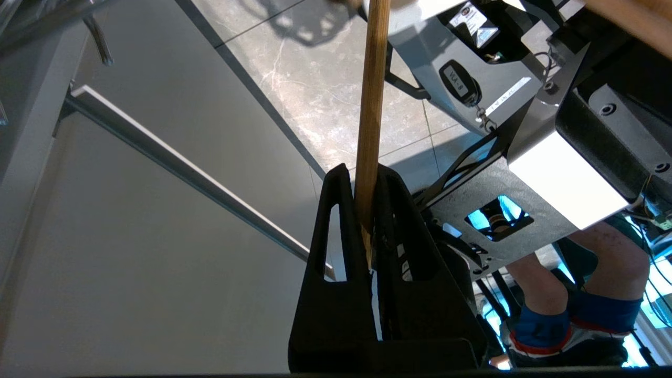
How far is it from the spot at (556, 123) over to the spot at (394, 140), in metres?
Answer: 0.870 metres
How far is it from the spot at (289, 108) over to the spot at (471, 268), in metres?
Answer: 0.721 metres
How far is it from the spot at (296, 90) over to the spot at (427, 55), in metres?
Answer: 0.439 metres
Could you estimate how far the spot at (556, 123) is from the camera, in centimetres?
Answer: 29.7 centimetres
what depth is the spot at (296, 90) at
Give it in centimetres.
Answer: 94.2 centimetres
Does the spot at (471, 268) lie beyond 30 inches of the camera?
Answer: no
